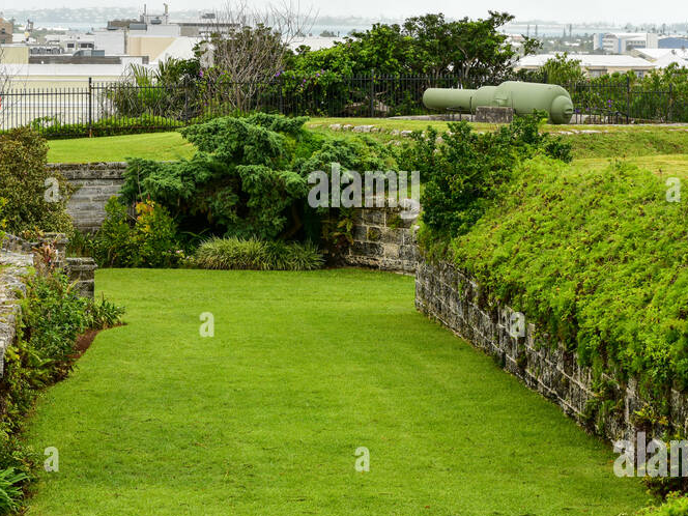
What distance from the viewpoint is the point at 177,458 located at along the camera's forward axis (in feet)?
35.0

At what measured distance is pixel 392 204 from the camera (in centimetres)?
2385

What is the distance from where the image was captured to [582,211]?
13559 mm

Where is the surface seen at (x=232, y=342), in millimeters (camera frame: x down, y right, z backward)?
(1032, -1362, -15915)

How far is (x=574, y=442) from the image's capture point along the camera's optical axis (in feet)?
37.6

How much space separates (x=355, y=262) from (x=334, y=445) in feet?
43.2

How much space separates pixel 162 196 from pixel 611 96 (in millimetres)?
19577

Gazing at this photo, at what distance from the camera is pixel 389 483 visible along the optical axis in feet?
33.3

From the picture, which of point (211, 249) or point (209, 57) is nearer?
point (211, 249)

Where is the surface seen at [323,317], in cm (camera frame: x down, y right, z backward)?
(83, -28, -1810)

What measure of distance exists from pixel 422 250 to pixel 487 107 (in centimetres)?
1460

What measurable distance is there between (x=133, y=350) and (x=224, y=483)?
553cm

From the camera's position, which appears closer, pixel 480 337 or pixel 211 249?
pixel 480 337

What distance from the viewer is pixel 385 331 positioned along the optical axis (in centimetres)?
1715

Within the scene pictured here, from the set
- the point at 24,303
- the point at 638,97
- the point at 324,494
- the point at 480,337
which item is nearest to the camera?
the point at 324,494

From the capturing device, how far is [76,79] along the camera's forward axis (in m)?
74.3

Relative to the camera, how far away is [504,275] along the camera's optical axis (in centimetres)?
1409

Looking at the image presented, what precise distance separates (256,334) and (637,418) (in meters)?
7.03

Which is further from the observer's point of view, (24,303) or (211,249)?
(211,249)

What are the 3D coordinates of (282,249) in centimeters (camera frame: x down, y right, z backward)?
(-17, -114, -2410)

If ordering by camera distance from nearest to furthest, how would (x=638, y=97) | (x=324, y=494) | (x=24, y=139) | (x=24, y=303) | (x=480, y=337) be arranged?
(x=324, y=494)
(x=24, y=303)
(x=480, y=337)
(x=24, y=139)
(x=638, y=97)

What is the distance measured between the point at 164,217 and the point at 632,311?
49.0 ft

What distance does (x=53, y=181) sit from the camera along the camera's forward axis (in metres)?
22.2
